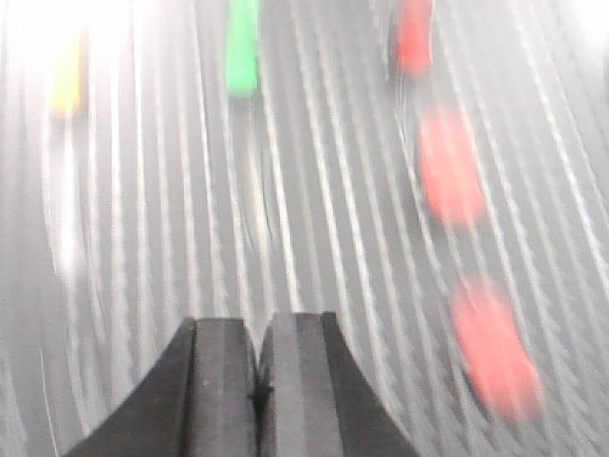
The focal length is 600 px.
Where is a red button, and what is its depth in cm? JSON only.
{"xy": [447, 152], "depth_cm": 42.3}
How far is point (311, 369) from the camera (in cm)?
9.4
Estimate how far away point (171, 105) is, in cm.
43.9
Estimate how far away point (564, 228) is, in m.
0.403
